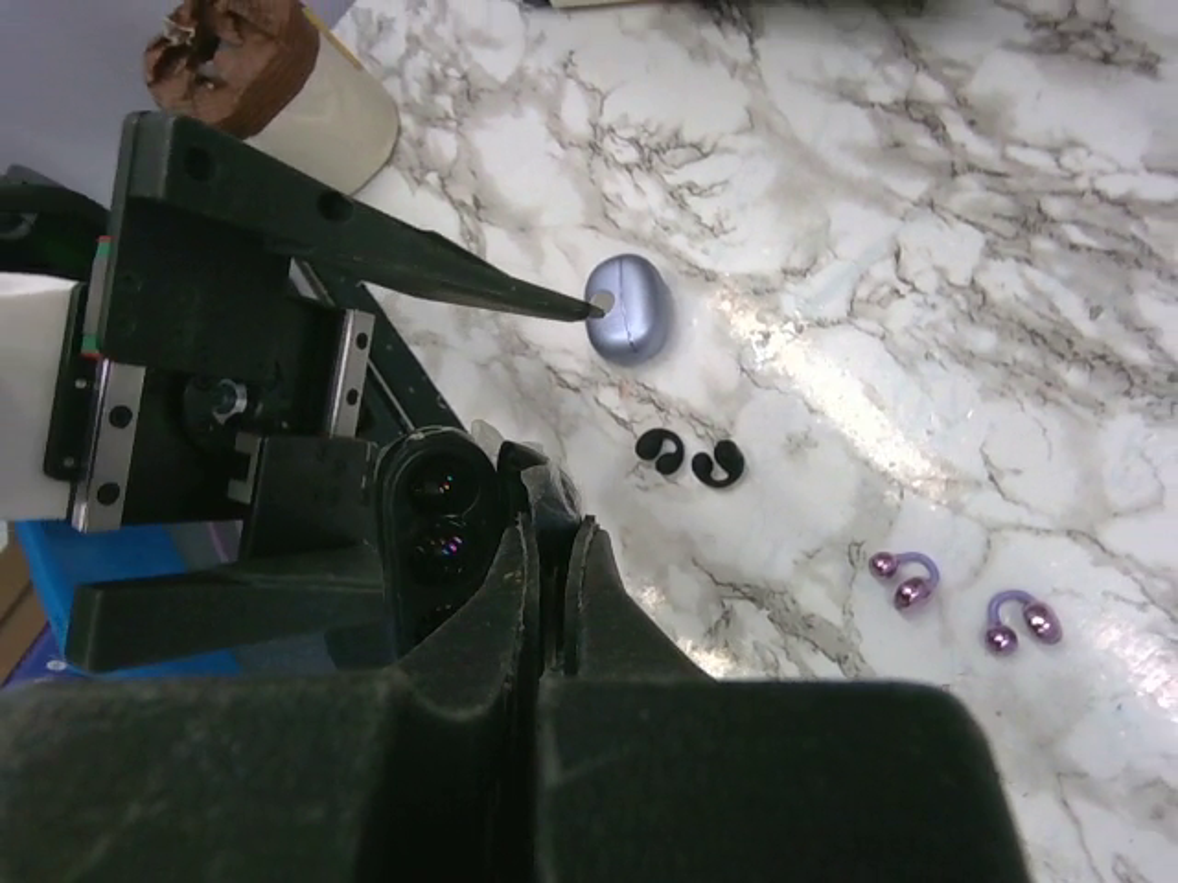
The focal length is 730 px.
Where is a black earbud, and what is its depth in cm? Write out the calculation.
Position in the image: (648, 449)
Endpoints: (645, 433), (678, 467)
Apparent size = sqrt((678 - 645)^2 + (467 - 433)^2) = 47 px
Physical size: about 2.6 cm
Depth = focal length * physical size / apparent size = 730 * 2.6 / 47 = 40.4 cm
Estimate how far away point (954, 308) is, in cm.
34.7
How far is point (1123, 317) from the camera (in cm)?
31.5
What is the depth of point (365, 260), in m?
0.195
